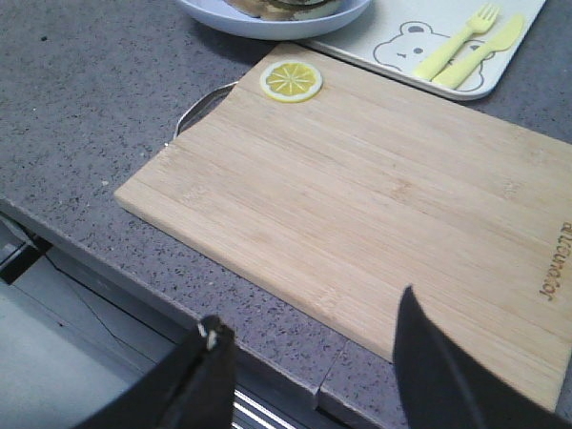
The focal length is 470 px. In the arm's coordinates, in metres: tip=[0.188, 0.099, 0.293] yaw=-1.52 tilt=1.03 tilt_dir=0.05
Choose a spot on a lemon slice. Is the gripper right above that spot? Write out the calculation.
Lemon slice: at (289, 81)
Spot straight below the gripper: below the image
Gap right in the image ~ -0.016 m
Gap up in the image ~ 0.321 m
Image right, in the arm's axes = (cos(yaw), sin(yaw)) = (cos(-1.52), sin(-1.52)) = (0.051, -0.999)
Image up, in the arm's axes = (-sin(yaw), cos(yaw)) = (0.999, 0.051)
Move = gap right * image right + gap up * image up = -0.016 * (0.051, -0.999) + 0.321 * (0.999, 0.051) = (0.320, 0.032) m
Goal = tip + move = (0.188, 0.099) + (0.320, 0.032) = (0.508, 0.131) m
Distance to move = sqrt(0.320**2 + 0.032**2) = 0.322 m
Lined up (within 0.02 m)? 0.322 >= 0.02, so no
